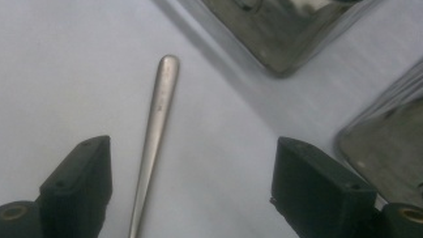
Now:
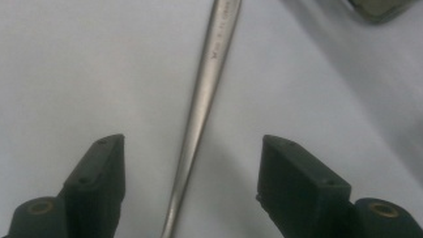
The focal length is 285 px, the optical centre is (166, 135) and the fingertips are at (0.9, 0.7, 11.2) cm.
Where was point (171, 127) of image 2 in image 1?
[128, 166]
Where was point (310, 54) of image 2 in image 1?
[235, 102]
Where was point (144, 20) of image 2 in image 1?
[104, 83]
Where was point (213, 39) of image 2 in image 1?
[159, 96]
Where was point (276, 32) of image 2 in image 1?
[207, 87]
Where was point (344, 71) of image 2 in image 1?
[262, 114]
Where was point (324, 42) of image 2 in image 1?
[245, 93]
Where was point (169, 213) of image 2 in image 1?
[130, 236]
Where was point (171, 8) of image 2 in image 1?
[125, 73]
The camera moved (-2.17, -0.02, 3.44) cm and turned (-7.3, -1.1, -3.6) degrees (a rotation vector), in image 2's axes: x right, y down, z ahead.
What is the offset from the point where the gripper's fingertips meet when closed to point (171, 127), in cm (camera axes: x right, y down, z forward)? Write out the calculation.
Same point in image 1: (128, 166)
Lens distortion: small
Corrected for the turn = (128, 166) rotated by (7.3, 1.1, 3.6) degrees = (133, 127)
Shift in x = 133 - 171 = -38 px
Pixels from centre = 133 - 166 = -33 px
Depth = (focal length * move right - pixels from centre * move ahead) / shift = (285 * (-2.17) - (-33) * 3.44) / (-38) = (-618.45 - (-113.52)) / (-38) = -504.93 / (-38) = 13.3 cm
Right of the camera = (x - centre x) * depth / focal length = (171 - 166) * 13.3 / 285 = 0.2 cm
Down from the camera = (y - centre y) * depth / focal length = (127 - 135) * 13.3 / 285 = -0.4 cm
From the fingertips = (right, down, depth) - fingertips = (0.2, -0.4, 13.3) - (0.9, 0.7, 11.2) = (-0.7, -1.1, 2.1) cm
Would the fingertips close on that exact spot? no
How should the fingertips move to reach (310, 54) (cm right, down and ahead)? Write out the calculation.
Same point in image 1: (235, 102)
Lens distortion: small
Corrected for the turn = (235, 102) rotated by (7.3, 1.1, 3.6) degrees = (246, 69)
Shift in x = 246 - 310 = -64 px
Pixels from centre = 246 - 166 = 80 px
Depth = (focal length * move right - pixels from centre * move ahead) / shift = (285 * (-2.17) - 80 * 3.44) / (-64) = (-618.45 - 275.2) / (-64) = -893.65 / (-64) = 14.0 cm
Right of the camera = (x - centre x) * depth / focal length = (310 - 166) * 14.0 / 285 = 7.1 cm
Down from the camera = (y - centre y) * depth / focal length = (54 - 135) * 14.0 / 285 = -4.0 cm
From the fingertips = (right, down, depth) - fingertips = (7.1, -4.0, 14.0) - (0.9, 0.7, 11.2) = (6.2, -4.7, 2.8) cm
Would the fingertips close on that exact spot? no
